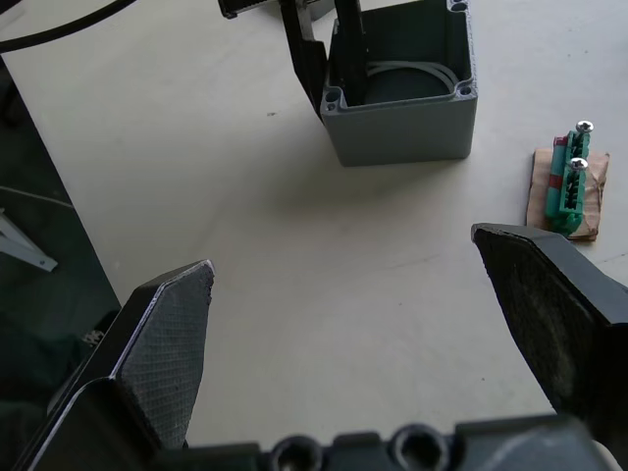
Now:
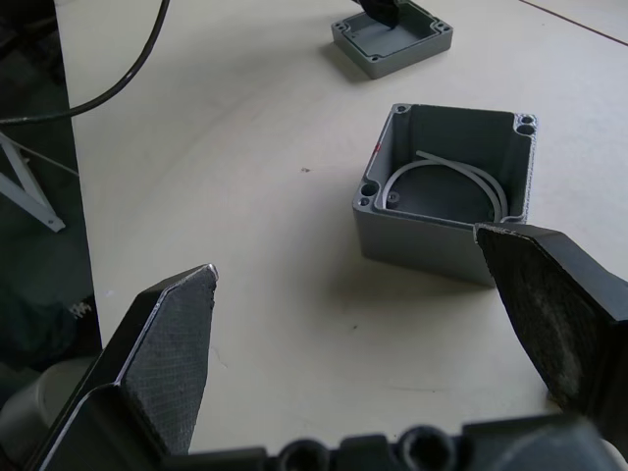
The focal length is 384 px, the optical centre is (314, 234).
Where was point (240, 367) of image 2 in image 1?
[255, 285]
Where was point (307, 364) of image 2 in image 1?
[313, 266]
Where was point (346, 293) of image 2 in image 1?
[333, 201]
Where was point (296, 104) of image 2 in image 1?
[249, 59]
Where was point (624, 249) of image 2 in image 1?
[569, 102]
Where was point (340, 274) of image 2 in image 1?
[324, 187]
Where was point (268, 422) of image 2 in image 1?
[290, 320]
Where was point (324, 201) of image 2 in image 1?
[295, 134]
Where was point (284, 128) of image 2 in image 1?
[242, 82]
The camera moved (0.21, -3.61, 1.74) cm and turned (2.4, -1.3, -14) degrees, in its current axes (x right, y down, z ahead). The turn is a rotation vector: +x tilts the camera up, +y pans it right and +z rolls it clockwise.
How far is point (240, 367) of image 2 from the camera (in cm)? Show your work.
Same point in image 1: (255, 285)
Lens distortion: small
Without the rotation = (255, 285) rotated by (-2.4, 1.3, 14) degrees = (251, 286)
Disparity in y = 286 - 367 = -81 px
Pixels from centre = 286 - 234 = 52 px
Depth = (focal length * move down - pixels from centre * move ahead) / disparity = (384 * (-3.61) - 52 * 1.74) / (-81) = (-1386.24 - 90.48) / (-81) = -1476.72 / (-81) = 18.2 cm
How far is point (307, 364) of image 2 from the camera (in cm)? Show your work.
Same point in image 1: (313, 266)
Lens distortion: small
Without the rotation = (313, 266) rotated by (-2.4, 1.3, 14) degrees = (312, 282)
Disparity in y = 282 - 364 = -82 px
Pixels from centre = 282 - 234 = 48 px
Depth = (focal length * move down - pixels from centre * move ahead) / disparity = (384 * (-3.61) - 48 * 1.74) / (-82) = (-1386.24 - 83.52) / (-82) = -1469.76 / (-82) = 17.9 cm
